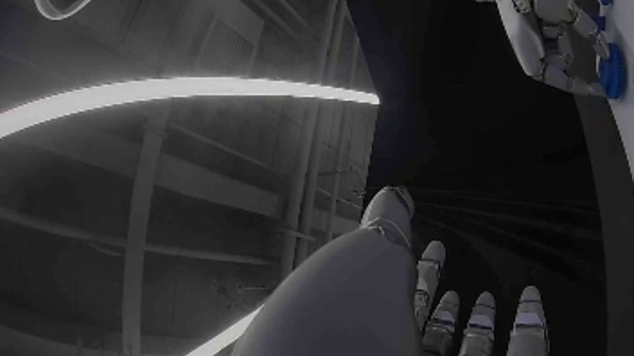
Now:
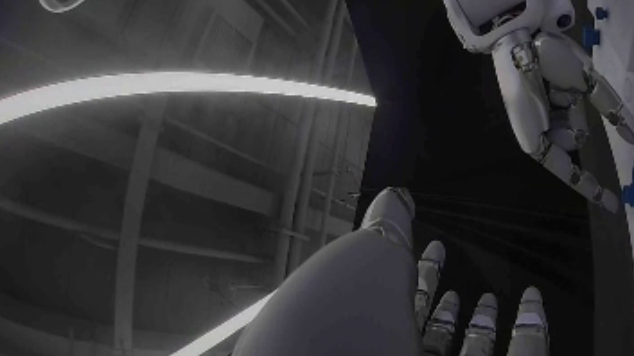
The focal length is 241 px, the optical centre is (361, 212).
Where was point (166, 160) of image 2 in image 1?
[170, 166]
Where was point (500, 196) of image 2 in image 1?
[505, 190]
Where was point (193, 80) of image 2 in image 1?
[195, 84]
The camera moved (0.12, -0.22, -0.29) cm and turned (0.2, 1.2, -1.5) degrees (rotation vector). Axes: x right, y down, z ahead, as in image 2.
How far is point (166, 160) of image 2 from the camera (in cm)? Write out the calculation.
Match in image 1: (170, 166)
Lens distortion: too large to triangulate
Estimated depth ≈ 162.6 cm
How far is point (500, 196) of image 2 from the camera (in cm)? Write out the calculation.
Match in image 1: (505, 190)
Lens distortion: too large to triangulate
Estimated depth ≈ 103.0 cm
